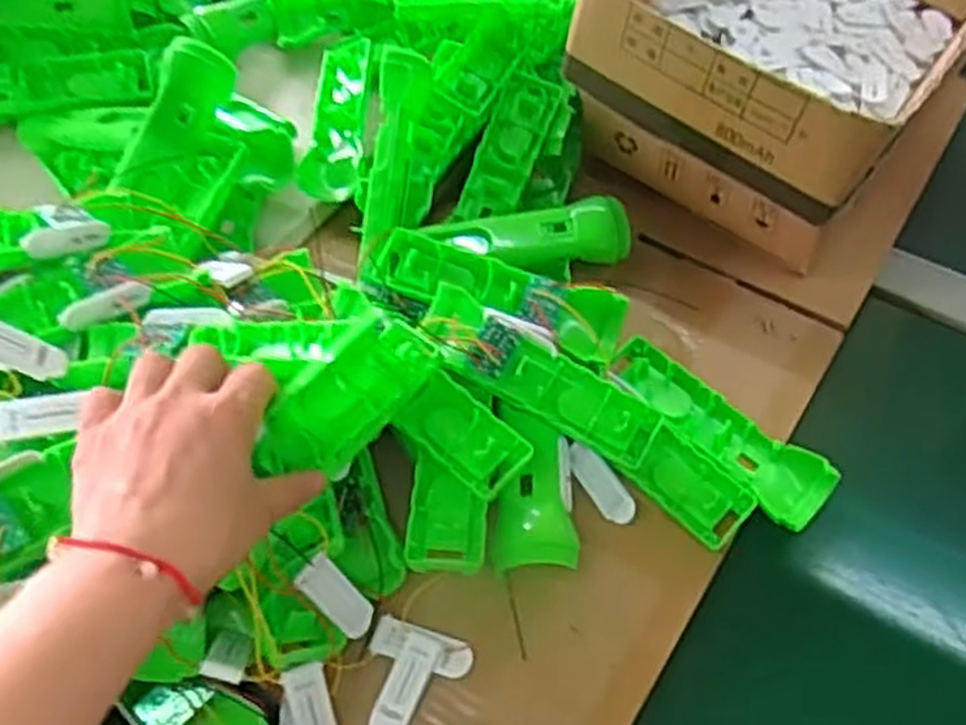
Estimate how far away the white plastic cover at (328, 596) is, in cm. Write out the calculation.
Edges: (304, 565), (369, 630)
Physical size ≈ 4.8 cm
Size in the image = √((369 - 304)² + (630 - 565)²) = 92 px
Focal length ≈ 890 px
Depth = focal length × physical size / size in the image = 890 × 4.8 / 92 = 46.4 cm
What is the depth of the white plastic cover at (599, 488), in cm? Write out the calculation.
Edges: (572, 443), (629, 523)
Physical size ≈ 6.1 cm
Size in the image = √((629 - 572)² + (523 - 443)²) = 98 px
Depth = focal length × physical size / size in the image = 890 × 6.1 / 98 = 55.4 cm
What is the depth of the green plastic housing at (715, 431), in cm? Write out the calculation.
Edges: (612, 364), (824, 504)
Physical size ≈ 16.5 cm
Size in the image = √((824 - 612)² + (504 - 364)²) = 254 px
Depth = focal length × physical size / size in the image = 890 × 16.5 / 254 = 57.8 cm
